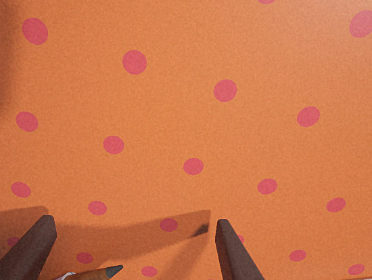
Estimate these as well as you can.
line length the surface at 190,110 to the surface at 30,213: 0.082 m
the surface at 255,184 z distance from camera: 0.113 m
the surface at 190,110 z distance from camera: 0.096 m
the surface at 30,225 distance from viewpoint: 0.116 m
